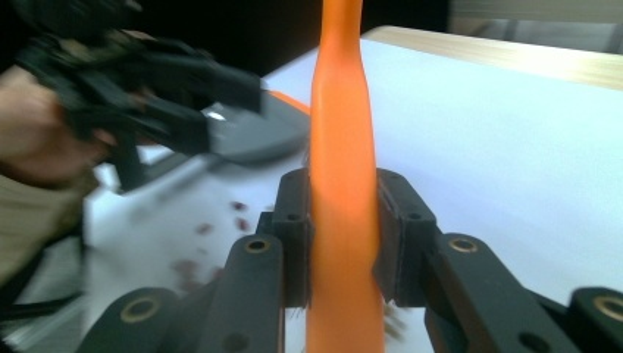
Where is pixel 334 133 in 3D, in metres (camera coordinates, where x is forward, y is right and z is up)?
(0.090, 0.007, 0.012)

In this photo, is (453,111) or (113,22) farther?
(453,111)

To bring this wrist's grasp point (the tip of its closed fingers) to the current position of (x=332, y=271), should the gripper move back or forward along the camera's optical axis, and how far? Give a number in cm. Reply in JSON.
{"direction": "back", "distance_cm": 2.9}

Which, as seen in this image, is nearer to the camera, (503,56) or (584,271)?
(584,271)

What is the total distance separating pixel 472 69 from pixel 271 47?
0.635m

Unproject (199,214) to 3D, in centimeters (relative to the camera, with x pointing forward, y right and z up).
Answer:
(34.0, -11.9, -4.1)

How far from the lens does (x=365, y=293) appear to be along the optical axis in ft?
0.274

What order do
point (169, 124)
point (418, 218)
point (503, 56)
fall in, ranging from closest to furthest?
point (418, 218), point (169, 124), point (503, 56)

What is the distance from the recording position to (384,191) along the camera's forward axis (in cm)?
8.9

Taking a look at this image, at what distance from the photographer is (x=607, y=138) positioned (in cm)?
25.4

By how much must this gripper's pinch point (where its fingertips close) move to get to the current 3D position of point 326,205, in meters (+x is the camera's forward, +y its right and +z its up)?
(-0.025, -0.005, -0.001)

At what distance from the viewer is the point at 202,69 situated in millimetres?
205

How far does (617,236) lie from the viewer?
0.653 feet

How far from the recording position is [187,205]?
358 millimetres

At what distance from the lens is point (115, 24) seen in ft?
0.692

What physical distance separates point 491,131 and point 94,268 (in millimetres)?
417

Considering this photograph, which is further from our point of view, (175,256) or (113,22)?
(175,256)

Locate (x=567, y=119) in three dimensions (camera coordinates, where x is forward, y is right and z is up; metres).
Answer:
(0.281, 0.228, 0.050)

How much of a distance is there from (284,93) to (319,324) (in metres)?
0.445

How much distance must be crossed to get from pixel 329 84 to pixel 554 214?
0.711 feet

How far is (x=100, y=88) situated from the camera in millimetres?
168

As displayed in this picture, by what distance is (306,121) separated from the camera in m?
0.403

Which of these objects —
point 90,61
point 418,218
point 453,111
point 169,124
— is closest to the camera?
point 418,218

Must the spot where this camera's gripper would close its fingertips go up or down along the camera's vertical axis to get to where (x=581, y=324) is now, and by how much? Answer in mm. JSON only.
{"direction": "down", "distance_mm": 19}

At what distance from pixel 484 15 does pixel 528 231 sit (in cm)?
151.5

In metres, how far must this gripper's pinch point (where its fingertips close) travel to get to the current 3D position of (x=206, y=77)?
0.140

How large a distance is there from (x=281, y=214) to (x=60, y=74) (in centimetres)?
18.1
